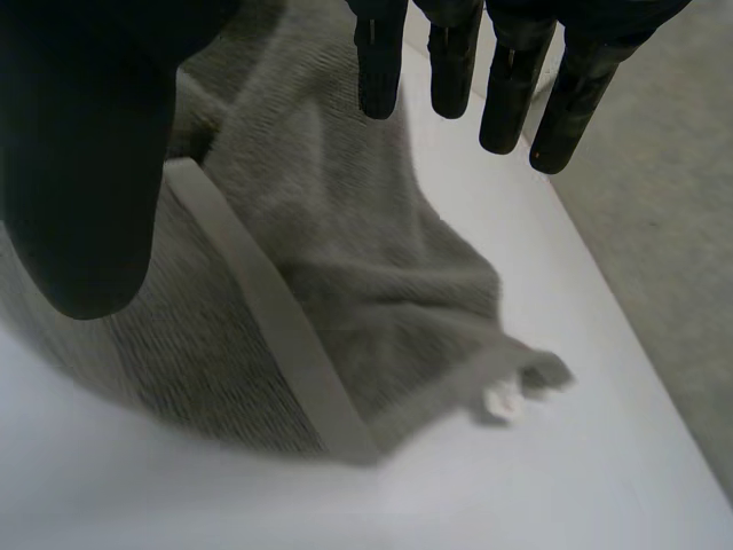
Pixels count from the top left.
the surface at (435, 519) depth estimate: 24 cm
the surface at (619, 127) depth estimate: 74 cm
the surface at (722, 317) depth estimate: 58 cm
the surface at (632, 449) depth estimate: 44 cm
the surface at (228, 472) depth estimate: 19 cm
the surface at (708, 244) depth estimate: 61 cm
